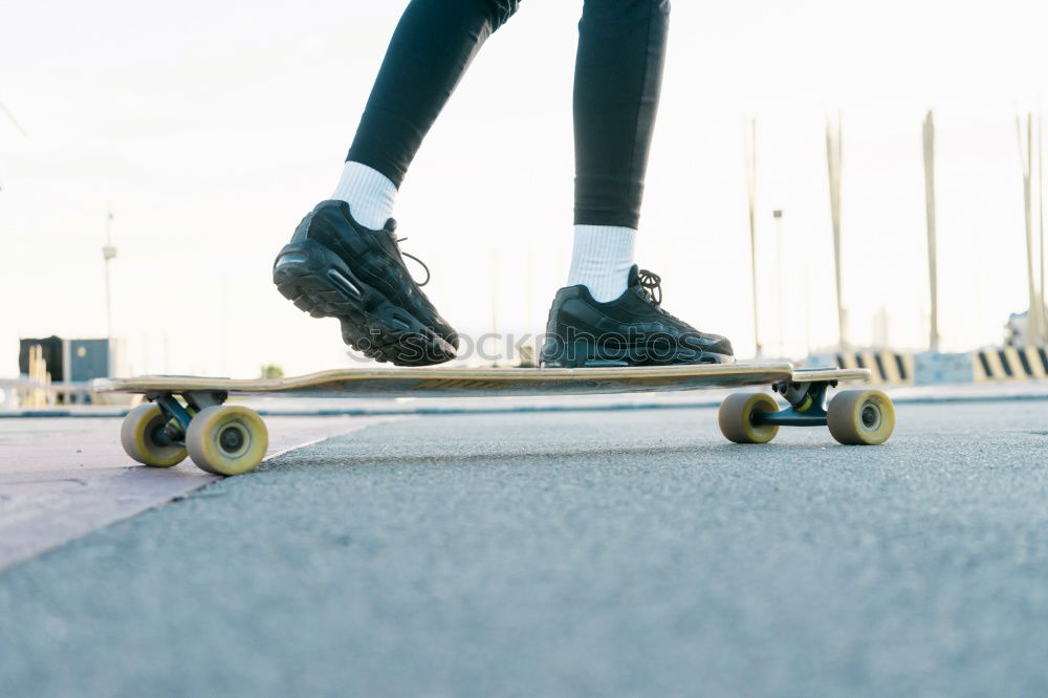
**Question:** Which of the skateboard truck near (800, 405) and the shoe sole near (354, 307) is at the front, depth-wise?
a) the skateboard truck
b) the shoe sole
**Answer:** b) the shoe sole

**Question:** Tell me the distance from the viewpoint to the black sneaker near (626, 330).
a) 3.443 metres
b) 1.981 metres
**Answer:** b) 1.981 metres

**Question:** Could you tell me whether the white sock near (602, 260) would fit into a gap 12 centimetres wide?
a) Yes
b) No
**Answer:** a) Yes

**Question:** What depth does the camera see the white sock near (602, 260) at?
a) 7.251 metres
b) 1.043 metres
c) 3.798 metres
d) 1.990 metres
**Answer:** d) 1.990 metres

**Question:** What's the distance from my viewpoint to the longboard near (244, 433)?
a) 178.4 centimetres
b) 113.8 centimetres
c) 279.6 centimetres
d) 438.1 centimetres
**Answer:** a) 178.4 centimetres

